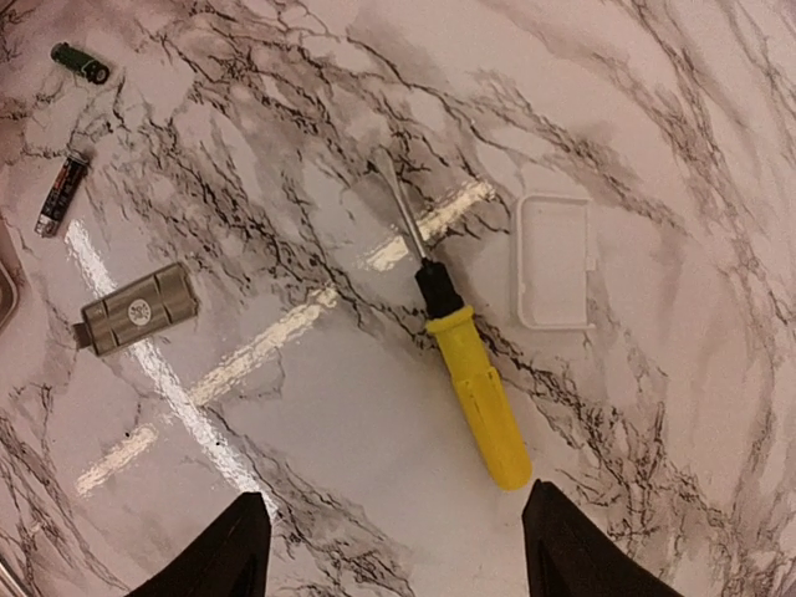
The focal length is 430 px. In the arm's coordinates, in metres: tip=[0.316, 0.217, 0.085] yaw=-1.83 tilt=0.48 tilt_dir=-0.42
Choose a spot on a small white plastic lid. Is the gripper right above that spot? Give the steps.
Small white plastic lid: at (555, 258)
Where the gripper would land: (378, 422)
Offset right in the picture ~ 0.075 m
Offset up in the picture ~ 0.068 m
Picture right, in the arm's axes = (cos(yaw), sin(yaw)) = (cos(-1.83), sin(-1.83)) = (-0.256, -0.967)
Picture up, in the arm's axes = (-sin(yaw), cos(yaw)) = (0.967, -0.256)
Move = offset right * picture right + offset up * picture up = 0.075 * (-0.256, -0.967) + 0.068 * (0.967, -0.256) = (0.047, -0.090) m
Goal = tip + move = (0.316, 0.217) + (0.047, -0.090) = (0.363, 0.127) m
Distance to move = sqrt(0.047**2 + (-0.090)**2) = 0.102 m
Lined up (within 0.02 m)? 0.102 >= 0.02, so no
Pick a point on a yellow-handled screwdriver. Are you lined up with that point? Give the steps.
Yellow-handled screwdriver: at (473, 384)
Where the gripper would land: (378, 422)
Offset right in the picture ~ 0.034 m
Offset up in the picture ~ 0.018 m
Picture right, in the arm's axes = (cos(yaw), sin(yaw)) = (cos(-1.83), sin(-1.83)) = (-0.256, -0.967)
Picture up, in the arm's axes = (-sin(yaw), cos(yaw)) = (0.967, -0.256)
Move = offset right * picture right + offset up * picture up = 0.034 * (-0.256, -0.967) + 0.018 * (0.967, -0.256) = (0.009, -0.037) m
Goal = tip + move = (0.316, 0.217) + (0.009, -0.037) = (0.325, 0.180) m
Distance to move = sqrt(0.009**2 + (-0.037)**2) = 0.038 m
Lined up (within 0.02 m)? 0.038 >= 0.02, so no
